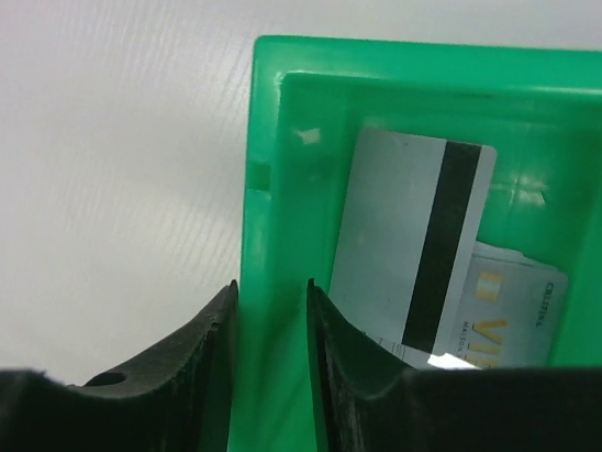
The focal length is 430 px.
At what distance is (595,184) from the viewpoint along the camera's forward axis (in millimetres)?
155

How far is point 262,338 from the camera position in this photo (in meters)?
0.123

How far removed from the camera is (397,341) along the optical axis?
16.4 cm

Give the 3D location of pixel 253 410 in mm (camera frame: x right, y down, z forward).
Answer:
(-14, 54, 124)

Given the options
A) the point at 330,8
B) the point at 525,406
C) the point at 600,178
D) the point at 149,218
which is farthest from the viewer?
the point at 149,218

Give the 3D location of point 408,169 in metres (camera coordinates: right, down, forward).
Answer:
(0.039, -0.020, 0.158)

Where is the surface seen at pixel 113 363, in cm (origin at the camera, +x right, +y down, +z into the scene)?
(-10.6, 7.7, 23.7)

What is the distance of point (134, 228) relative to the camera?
0.218 metres

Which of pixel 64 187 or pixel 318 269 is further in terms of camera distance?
pixel 64 187

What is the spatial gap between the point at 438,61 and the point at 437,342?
0.347 ft

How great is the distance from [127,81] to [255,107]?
124mm

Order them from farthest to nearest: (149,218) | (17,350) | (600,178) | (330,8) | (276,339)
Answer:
(17,350)
(149,218)
(330,8)
(600,178)
(276,339)

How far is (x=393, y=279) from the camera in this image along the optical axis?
0.165 meters

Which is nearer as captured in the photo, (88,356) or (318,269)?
(318,269)

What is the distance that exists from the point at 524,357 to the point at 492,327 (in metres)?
0.017

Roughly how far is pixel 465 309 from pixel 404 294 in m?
0.023

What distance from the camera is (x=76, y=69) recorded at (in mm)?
211

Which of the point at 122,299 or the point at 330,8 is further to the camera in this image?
the point at 122,299

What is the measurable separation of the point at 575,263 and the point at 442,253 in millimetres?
49

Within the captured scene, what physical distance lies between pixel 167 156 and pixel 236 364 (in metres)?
0.120

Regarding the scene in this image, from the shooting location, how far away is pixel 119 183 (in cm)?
21.6

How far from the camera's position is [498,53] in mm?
97

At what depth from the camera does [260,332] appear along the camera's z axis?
122 mm
